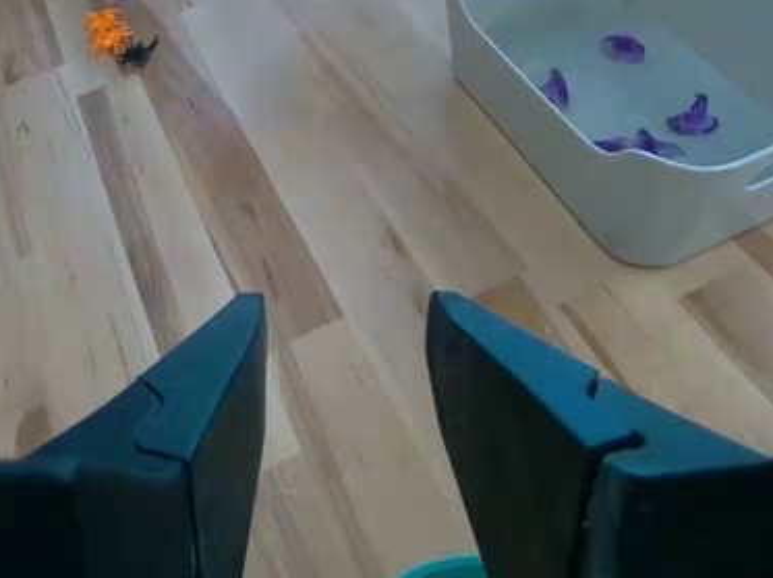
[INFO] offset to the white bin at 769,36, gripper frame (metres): right: 0.23, then up: 0.02, then forward: 0.25
